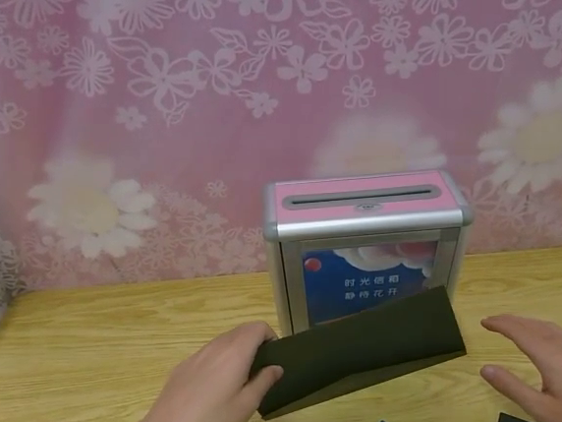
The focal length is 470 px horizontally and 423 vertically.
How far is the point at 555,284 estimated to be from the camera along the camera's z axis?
26.85 inches

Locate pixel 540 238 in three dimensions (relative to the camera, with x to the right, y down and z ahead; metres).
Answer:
(0.422, 0.050, 0.734)

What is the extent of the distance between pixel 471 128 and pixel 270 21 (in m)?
0.293

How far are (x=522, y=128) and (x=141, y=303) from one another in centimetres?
61.2

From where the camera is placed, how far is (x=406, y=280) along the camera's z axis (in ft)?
1.594

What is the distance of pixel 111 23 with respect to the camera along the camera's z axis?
50.0cm

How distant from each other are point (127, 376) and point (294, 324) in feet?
0.839

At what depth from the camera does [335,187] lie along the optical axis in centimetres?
47.7

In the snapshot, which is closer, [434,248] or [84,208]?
[434,248]

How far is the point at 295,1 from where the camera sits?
0.494m

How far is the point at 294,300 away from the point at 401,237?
5.42 inches

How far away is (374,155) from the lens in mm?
633

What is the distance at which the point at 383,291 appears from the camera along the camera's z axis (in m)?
0.493

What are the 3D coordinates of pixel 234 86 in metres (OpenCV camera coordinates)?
(-0.050, -0.153, 0.551)

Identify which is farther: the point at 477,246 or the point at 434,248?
the point at 477,246

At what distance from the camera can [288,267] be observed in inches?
18.23

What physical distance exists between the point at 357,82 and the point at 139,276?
0.465 m

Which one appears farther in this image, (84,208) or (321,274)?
(84,208)

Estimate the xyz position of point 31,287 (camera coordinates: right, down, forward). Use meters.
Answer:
(-0.395, 0.137, 0.781)

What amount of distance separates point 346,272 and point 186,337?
303 millimetres

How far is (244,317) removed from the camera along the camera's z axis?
0.702 m
